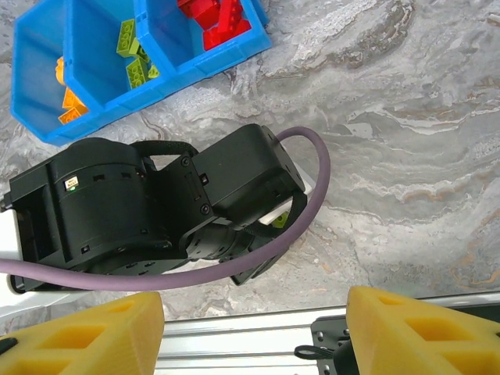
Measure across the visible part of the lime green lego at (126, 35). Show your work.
Real size ≈ 6.9 cm
Opposite edges: (124, 56), (128, 20)
Apparent size = √((128 - 124)² + (56 - 20)²) = 36 px
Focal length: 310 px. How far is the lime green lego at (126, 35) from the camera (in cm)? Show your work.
Depth = focal length × real size / apparent size = 310 × 6.9 / 36 = 59.4 cm
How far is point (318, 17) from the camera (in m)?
0.431
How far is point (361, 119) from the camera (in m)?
0.379
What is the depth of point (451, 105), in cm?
33.9
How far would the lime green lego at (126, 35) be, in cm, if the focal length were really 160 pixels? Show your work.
Depth = focal length × real size / apparent size = 160 × 6.9 / 36 = 30.7 cm
